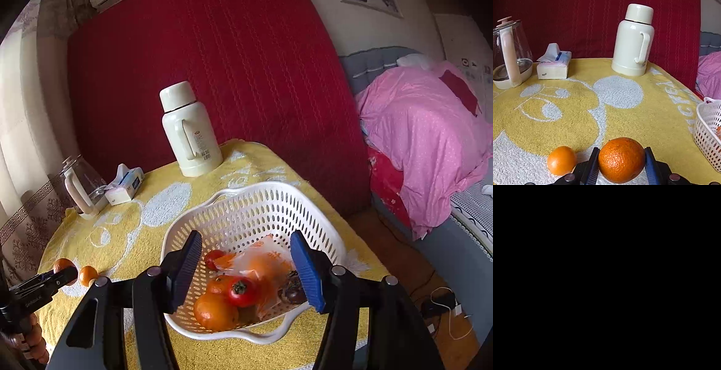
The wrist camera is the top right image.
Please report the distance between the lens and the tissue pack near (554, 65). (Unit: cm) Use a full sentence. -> The distance between the lens and the tissue pack near (554, 65) is 38.0 centimeters.
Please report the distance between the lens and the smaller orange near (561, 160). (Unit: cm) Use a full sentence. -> The distance between the lens and the smaller orange near (561, 160) is 15.8 centimeters.
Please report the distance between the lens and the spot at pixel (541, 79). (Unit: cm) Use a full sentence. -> The distance between the lens and the spot at pixel (541, 79) is 39.3 centimeters.
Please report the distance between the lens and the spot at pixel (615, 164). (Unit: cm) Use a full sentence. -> The distance between the lens and the spot at pixel (615, 164) is 8.7 centimeters.
